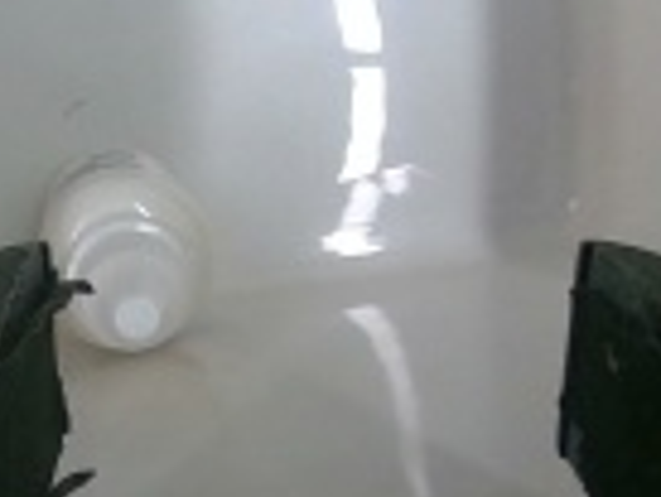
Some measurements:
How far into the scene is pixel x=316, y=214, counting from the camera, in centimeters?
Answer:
23.5 centimeters
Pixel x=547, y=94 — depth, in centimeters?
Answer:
24.2 centimeters
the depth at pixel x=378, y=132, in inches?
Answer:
9.3 inches
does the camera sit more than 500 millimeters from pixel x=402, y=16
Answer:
no
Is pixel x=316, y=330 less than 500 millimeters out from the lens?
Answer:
yes
